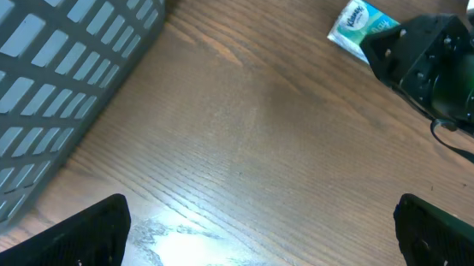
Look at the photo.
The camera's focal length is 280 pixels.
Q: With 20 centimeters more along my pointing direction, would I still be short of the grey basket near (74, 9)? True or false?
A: false
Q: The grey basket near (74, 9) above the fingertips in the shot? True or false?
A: true
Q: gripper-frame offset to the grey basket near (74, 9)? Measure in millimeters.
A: left: 119 millimeters / up: 54 millimeters / forward: 117 millimeters
